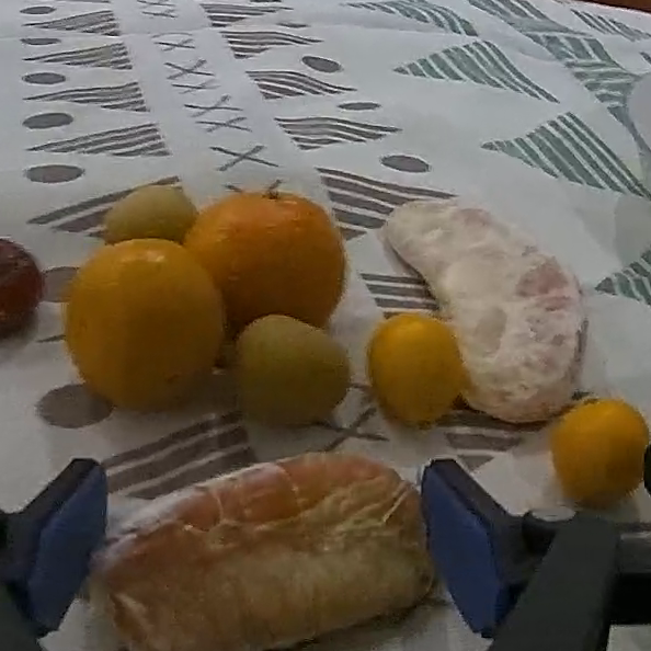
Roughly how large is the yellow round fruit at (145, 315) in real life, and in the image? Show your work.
Real span ≈ 3.8 cm
Edges: (145, 240), (145, 409)
Span in the image = 409 - 240 = 169 px
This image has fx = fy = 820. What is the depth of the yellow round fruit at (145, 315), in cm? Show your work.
Distance from the camera = focal length * real span / span in the image = 820 * 3.8 / 169 = 18.4 cm
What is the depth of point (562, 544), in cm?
9.2
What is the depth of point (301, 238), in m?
0.20
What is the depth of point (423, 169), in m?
0.29
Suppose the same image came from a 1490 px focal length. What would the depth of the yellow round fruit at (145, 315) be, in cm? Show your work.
Distance from the camera = focal length * real span / span in the image = 1490 * 3.8 / 169 = 33.5 cm
